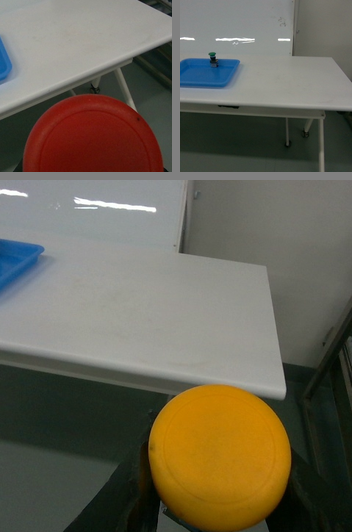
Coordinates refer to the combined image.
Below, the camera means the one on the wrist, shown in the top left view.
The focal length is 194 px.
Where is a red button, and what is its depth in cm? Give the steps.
Pixel: (92, 146)
Endpoints: (26, 142), (157, 142)
Span in the image = 157 - 26 = 131 px
Real span ≈ 5.1 cm
Distance from the camera = focal length × real span / span in the image = 194 × 5.1 / 131 = 7.6 cm
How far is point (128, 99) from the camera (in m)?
1.019
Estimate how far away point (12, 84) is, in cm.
50.8
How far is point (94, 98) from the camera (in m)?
0.078
